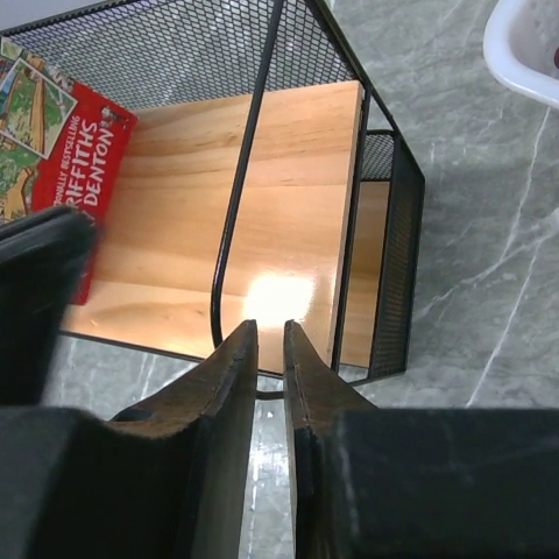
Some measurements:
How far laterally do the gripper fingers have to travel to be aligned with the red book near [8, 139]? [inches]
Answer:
5.5 inches to the left.
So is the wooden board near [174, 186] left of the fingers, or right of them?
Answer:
My answer: left.
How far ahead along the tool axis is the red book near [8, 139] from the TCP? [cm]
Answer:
Something like 12.5 centimetres.
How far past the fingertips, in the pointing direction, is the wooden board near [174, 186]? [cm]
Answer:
About 13.7 centimetres, forward only.
